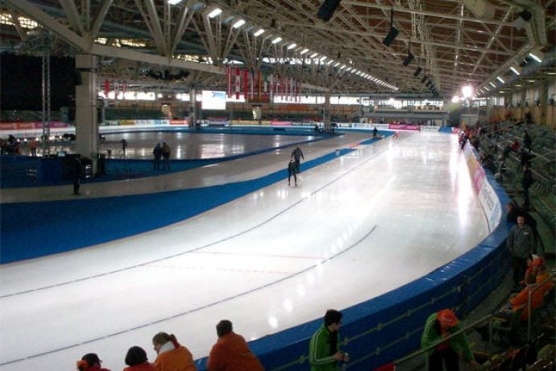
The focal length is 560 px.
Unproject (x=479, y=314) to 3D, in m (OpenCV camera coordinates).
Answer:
(2.51, 1.60, 6.99)

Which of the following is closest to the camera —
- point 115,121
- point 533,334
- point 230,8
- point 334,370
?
point 334,370

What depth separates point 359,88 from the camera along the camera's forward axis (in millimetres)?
77500

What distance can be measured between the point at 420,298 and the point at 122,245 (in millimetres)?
6851

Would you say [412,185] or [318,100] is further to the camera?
[318,100]

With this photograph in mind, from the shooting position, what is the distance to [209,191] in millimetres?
16078

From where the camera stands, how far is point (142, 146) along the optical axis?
35844 mm

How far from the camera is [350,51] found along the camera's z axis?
37.0 metres

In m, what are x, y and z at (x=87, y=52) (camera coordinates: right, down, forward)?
(-5.76, -4.01, 16.94)

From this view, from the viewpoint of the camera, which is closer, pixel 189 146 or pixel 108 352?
pixel 108 352

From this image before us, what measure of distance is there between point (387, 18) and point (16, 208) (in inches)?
586

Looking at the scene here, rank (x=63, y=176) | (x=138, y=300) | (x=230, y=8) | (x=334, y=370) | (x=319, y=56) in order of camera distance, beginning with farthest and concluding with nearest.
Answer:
(x=319, y=56) > (x=230, y=8) > (x=63, y=176) > (x=138, y=300) > (x=334, y=370)

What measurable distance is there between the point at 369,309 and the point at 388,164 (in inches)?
850

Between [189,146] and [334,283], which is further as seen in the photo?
[189,146]

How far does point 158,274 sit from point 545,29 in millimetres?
11493

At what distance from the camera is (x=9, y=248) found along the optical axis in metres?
9.96

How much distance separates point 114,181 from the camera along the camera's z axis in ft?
59.5

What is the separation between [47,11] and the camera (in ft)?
70.8

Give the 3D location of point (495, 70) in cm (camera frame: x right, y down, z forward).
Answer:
(1220, -645, 3147)

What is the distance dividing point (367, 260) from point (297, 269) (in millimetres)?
1394

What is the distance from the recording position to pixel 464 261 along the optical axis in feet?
23.7

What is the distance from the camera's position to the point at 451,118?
240 feet

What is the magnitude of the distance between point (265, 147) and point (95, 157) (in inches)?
741
